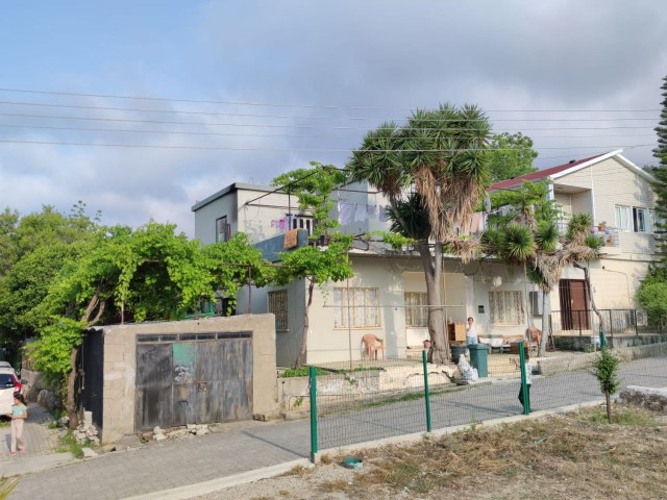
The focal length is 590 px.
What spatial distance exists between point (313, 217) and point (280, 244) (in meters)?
1.50

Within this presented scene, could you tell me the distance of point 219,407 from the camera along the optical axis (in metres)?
12.9

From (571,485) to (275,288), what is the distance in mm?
13761

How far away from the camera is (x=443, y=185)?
1827 centimetres

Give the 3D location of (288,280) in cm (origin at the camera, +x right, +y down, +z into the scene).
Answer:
(-124, 84, 1614)

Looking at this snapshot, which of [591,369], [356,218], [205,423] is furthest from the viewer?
[356,218]

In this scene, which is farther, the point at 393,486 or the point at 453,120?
the point at 453,120

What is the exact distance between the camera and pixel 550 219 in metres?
23.0

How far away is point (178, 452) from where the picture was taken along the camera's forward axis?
10469mm

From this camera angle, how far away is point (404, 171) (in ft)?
58.5

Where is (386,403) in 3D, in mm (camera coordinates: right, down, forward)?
(1253, 3658, 14016)

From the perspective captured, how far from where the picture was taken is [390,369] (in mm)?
16406

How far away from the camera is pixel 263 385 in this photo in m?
13.5

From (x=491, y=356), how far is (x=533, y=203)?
19.3 feet

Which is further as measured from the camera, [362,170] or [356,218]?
[356,218]

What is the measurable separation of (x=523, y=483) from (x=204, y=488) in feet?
13.6

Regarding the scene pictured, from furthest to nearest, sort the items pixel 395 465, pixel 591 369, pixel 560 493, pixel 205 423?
pixel 591 369, pixel 205 423, pixel 395 465, pixel 560 493

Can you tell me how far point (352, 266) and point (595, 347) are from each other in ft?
28.0

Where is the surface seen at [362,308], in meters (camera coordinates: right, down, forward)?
(0.96, 1.97, 19.75)

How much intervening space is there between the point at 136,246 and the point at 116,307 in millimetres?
2437

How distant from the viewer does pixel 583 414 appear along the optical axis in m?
11.5

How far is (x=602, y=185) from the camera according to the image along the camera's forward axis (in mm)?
27578
